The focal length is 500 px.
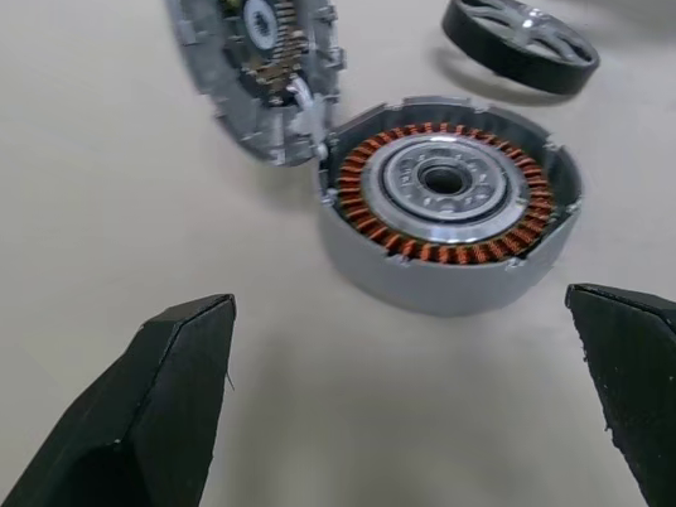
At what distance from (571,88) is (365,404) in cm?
19.0

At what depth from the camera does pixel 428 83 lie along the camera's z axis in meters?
0.243

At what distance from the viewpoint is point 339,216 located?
0.161m

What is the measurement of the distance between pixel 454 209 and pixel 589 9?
0.222m

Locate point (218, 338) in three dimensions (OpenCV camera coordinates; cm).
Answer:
(-2.2, 1.6, 9.3)

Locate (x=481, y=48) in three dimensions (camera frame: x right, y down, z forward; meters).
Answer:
(0.069, -0.099, 0.237)

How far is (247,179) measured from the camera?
19.2 centimetres

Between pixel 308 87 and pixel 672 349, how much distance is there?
12.5cm

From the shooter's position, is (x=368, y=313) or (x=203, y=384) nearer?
(x=203, y=384)

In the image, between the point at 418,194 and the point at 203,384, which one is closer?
the point at 203,384

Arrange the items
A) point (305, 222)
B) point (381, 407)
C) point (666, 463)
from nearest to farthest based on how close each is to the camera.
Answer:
point (666, 463), point (381, 407), point (305, 222)

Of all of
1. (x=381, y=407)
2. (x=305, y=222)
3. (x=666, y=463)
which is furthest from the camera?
(x=305, y=222)

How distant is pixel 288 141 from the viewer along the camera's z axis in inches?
5.99

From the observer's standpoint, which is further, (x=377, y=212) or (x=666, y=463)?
(x=377, y=212)

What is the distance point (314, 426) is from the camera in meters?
0.132

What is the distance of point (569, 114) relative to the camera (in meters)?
0.232

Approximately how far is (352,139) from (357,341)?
0.245ft

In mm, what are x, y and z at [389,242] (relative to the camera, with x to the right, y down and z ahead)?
(16, -3, 154)

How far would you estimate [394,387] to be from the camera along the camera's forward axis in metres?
0.141

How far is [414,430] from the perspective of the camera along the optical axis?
0.433 feet

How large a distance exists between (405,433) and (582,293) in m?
0.060

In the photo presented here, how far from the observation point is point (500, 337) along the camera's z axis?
0.155 meters

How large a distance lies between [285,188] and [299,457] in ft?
0.329
